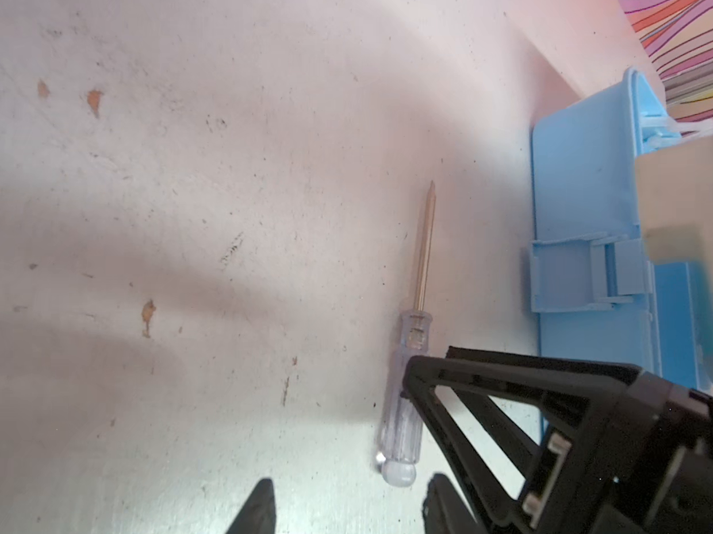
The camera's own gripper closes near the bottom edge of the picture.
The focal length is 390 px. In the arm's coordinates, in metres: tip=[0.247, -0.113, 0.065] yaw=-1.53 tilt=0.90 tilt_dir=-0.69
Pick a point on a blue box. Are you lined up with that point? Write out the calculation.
Blue box: at (581, 194)
Where the gripper would land, going straight down: (241, 455)
Offset right in the image: about 0.228 m
Offset up in the image: about 0.134 m
Image right, in the arm's axes = (cos(yaw), sin(yaw)) = (cos(-1.53), sin(-1.53)) = (0.041, -0.999)
Image up, in the arm's axes = (-sin(yaw), cos(yaw)) = (0.999, 0.041)
Move = offset right * image right + offset up * image up = 0.228 * (0.041, -0.999) + 0.134 * (0.999, 0.041) = (0.143, -0.222) m
New position = tip + move = (0.247, -0.113) + (0.143, -0.222) = (0.390, -0.335) m
Distance to move = sqrt(0.143^2 + (-0.222)^2) = 0.264 m
Lined up (within 0.02 m)? 0.264 >= 0.02, so no
